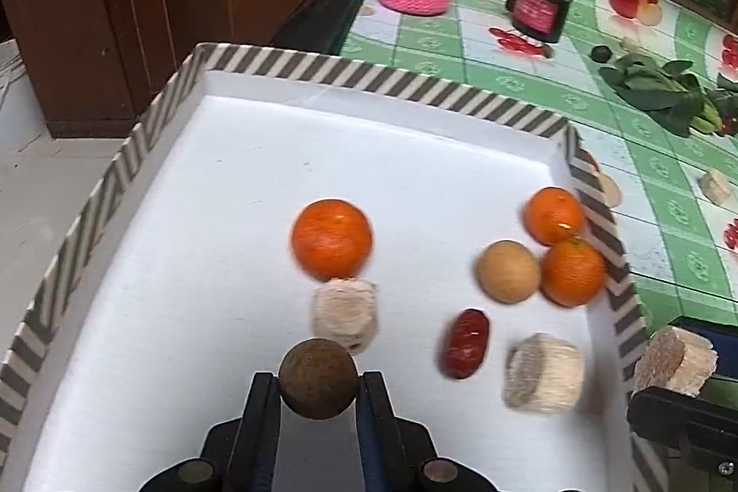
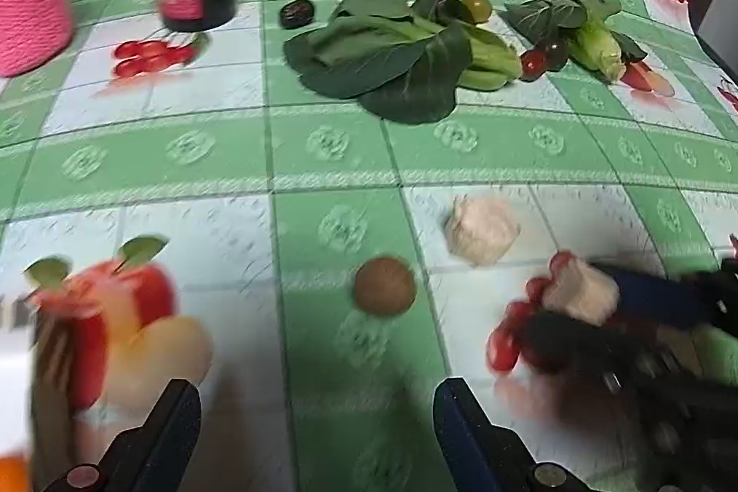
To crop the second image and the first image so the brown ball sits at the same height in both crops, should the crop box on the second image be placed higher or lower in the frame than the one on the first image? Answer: Higher
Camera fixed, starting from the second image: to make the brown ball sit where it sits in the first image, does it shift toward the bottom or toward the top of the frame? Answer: Toward the bottom
